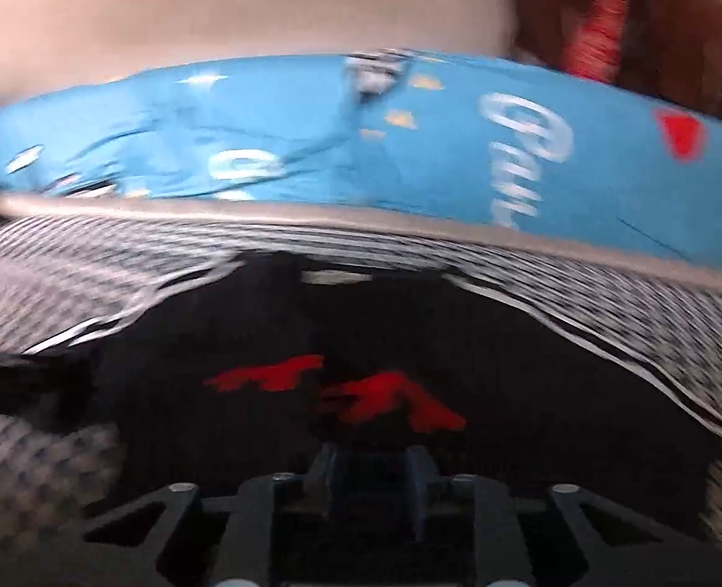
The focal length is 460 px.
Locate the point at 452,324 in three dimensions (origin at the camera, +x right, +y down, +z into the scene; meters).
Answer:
(0.064, 0.021, 0.318)

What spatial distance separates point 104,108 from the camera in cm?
51.4

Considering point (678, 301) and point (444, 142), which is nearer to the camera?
point (678, 301)

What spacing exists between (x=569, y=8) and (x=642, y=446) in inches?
51.50

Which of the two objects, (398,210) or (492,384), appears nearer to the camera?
(492,384)

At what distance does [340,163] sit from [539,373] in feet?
0.976

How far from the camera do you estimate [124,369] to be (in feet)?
0.945

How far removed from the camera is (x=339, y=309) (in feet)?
1.071

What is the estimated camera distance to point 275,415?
0.238 metres

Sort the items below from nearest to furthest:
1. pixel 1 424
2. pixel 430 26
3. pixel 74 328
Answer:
pixel 1 424 → pixel 74 328 → pixel 430 26

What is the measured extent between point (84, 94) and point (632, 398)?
2.339 feet

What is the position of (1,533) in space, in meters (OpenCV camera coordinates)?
(-0.214, 0.132, 0.182)

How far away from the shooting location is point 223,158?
494 millimetres

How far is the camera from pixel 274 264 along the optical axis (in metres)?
0.365

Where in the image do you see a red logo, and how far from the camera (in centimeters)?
(343, 392), 26.7 centimeters

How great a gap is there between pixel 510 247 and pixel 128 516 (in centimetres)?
41.1

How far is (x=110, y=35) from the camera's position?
0.796m

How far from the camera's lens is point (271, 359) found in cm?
27.8
